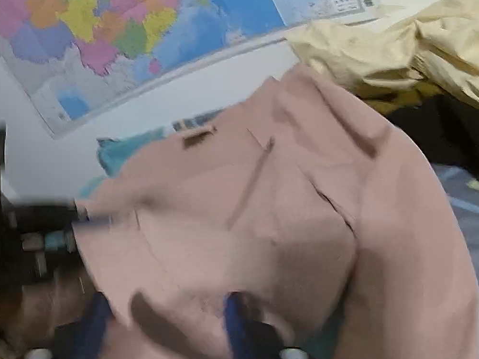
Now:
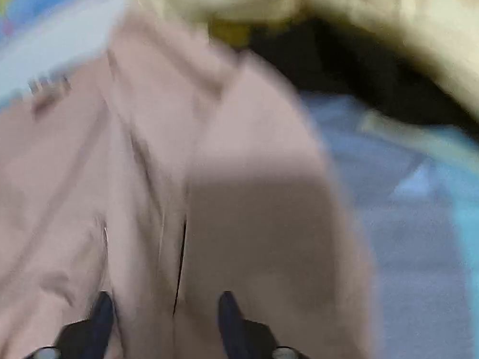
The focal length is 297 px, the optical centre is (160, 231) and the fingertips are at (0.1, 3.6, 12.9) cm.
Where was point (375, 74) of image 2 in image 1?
out of view
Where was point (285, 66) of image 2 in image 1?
[413, 132]
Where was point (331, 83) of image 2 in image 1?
[448, 149]
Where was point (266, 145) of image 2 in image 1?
[408, 199]
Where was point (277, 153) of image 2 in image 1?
[420, 206]
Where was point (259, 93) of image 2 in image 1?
[403, 156]
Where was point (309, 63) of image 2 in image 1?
[432, 130]
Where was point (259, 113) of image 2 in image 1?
[403, 172]
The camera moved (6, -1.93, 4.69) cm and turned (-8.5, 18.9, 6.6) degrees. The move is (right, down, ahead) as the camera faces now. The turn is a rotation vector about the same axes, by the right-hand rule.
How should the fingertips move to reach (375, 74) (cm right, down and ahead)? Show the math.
In image 1: out of view, so can't triangulate
Estimated depth ≈ 14.6 cm
Right of the camera ≈ 15.2 cm
Down from the camera ≈ -11.1 cm
From the fingertips = (right, down, depth) − fingertips = (15.2, -11.1, 14.6) − (0.1, 3.6, 12.9) = (15.1, -14.7, 1.7) cm
Would closing now pinch that exact spot? no
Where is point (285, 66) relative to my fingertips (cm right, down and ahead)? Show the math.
In image 1: (413, 132)
Lens distortion: too large to triangulate
Estimated depth ≈ 20.5 cm
Right of the camera ≈ 10.4 cm
Down from the camera ≈ -13.8 cm
From the fingertips = (right, down, depth) − fingertips = (10.4, -13.8, 20.5) − (0.1, 3.6, 12.9) = (10.3, -17.4, 7.6) cm
Would closing now pinch that exact spot? no
